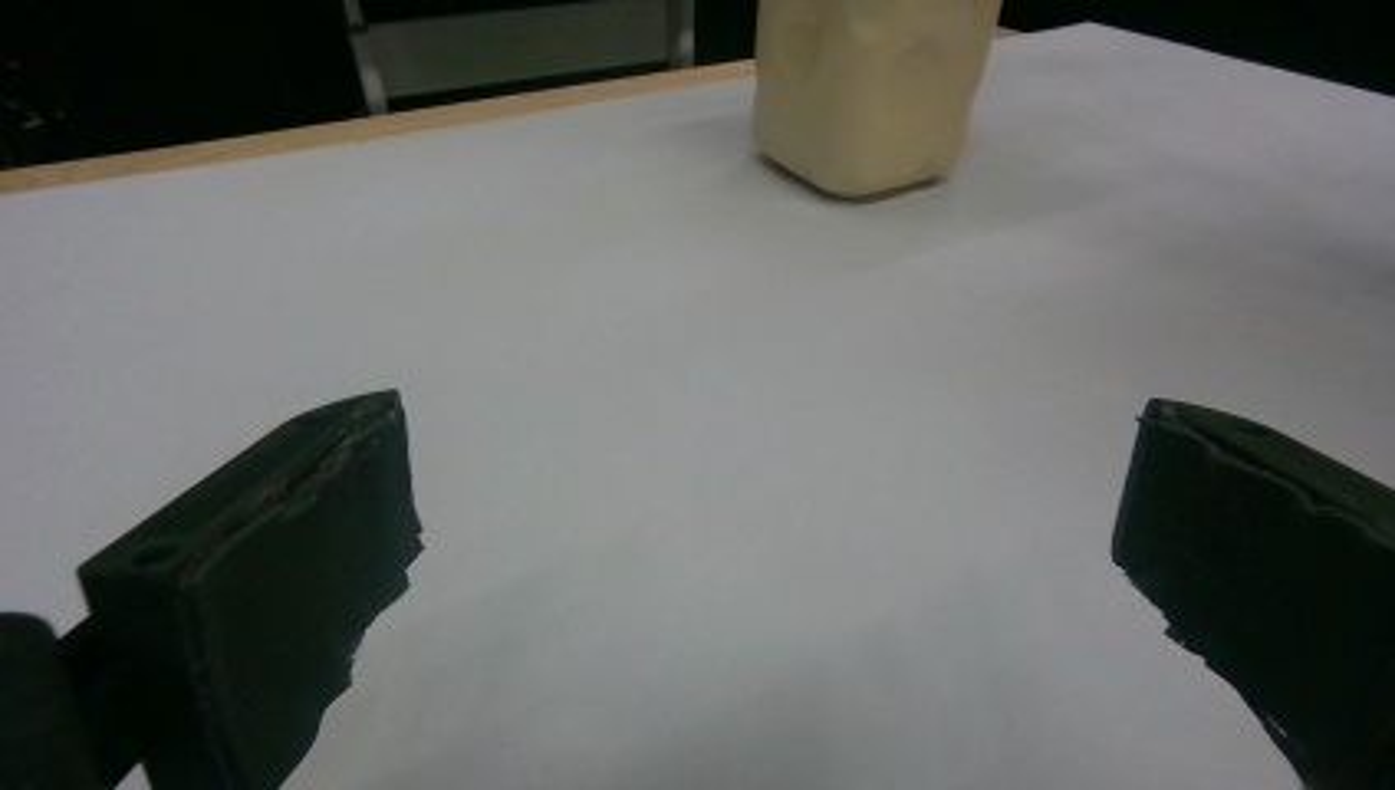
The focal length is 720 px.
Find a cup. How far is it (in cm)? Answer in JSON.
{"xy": [866, 83], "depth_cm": 28.6}
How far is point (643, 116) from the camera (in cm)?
40.8
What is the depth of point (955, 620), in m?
0.160
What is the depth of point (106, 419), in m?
0.204
